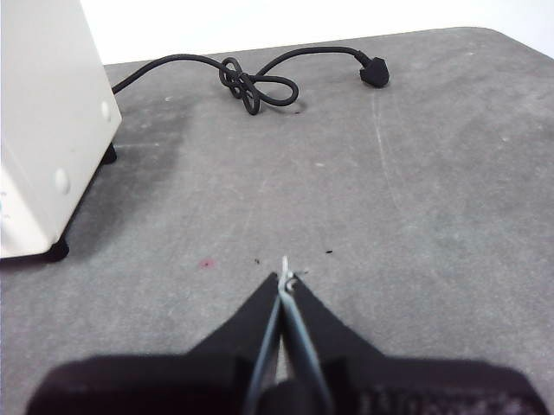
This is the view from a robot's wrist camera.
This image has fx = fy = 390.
The picture puts the spot at pixel (473, 214) at a depth of 0.302 metres.
From the lens, the spot at pixel (3, 265) is about 0.296 metres away.
The depth of the spot at pixel (532, 216) is 0.295 metres.
The z-distance from the camera to the spot at pixel (417, 154) is 0.377 metres.
The distance from the camera to the spot at pixel (285, 245) comes out to 0.293 metres.
From the lens, the spot at pixel (393, 172) is about 0.357 metres away.
Judging by eye, the spot at pixel (89, 137) is 0.336 metres from the camera.
The vector from the spot at pixel (532, 216) to the spot at pixel (3, 265) has a length of 0.401 metres.
